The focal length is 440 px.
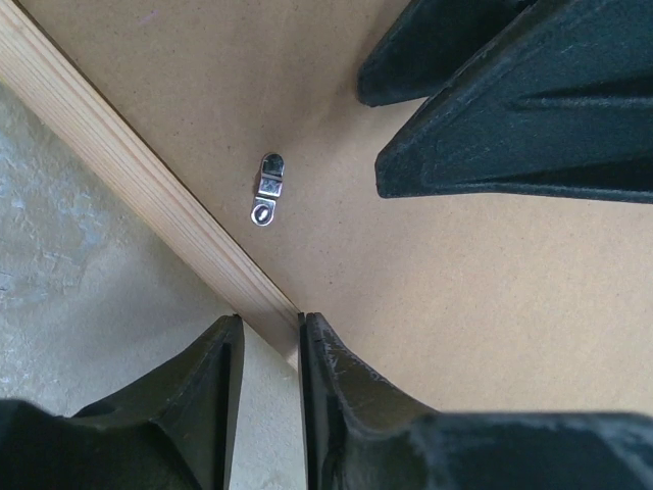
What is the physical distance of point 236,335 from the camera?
0.408 feet

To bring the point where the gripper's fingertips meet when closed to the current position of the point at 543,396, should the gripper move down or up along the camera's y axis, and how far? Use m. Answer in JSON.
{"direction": "down", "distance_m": 0.057}

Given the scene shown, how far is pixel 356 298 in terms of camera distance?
6.79 inches

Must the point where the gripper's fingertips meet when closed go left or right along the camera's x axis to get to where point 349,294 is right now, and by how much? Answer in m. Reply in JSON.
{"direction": "right", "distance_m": 0.027}

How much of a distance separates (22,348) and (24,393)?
0.049ft

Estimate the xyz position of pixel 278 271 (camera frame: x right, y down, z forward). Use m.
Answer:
(-0.017, 0.009, 0.153)

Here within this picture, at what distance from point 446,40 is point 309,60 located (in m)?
0.043

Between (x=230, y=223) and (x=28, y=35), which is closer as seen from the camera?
(x=28, y=35)

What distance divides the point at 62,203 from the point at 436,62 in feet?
0.403

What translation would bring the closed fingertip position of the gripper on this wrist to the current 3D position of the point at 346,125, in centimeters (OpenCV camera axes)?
(2.5, -6.8, 0.8)

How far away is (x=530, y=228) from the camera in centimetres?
21.6

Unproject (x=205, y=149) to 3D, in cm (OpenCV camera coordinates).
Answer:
(-3.7, -2.9, 13.3)

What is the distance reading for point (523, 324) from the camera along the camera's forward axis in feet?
0.753

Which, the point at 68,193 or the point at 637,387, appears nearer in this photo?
the point at 68,193

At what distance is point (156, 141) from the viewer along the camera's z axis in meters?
0.125

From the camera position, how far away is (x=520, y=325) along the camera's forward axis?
0.750 feet

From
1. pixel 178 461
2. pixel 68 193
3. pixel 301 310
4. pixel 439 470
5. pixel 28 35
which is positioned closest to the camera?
pixel 439 470

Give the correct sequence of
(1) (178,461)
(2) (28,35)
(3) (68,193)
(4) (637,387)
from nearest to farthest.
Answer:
(1) (178,461)
(2) (28,35)
(3) (68,193)
(4) (637,387)

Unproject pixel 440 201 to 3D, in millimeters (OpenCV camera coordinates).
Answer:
(46, -18, 183)

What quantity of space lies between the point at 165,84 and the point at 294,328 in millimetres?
88

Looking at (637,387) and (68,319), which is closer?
(68,319)

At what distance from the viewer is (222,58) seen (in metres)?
0.131

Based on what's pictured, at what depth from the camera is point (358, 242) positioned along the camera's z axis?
16.8cm

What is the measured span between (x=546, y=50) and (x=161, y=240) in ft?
0.381

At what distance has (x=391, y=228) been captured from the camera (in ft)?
0.571

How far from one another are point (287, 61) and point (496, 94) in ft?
0.240

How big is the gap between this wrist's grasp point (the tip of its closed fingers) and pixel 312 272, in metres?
0.025
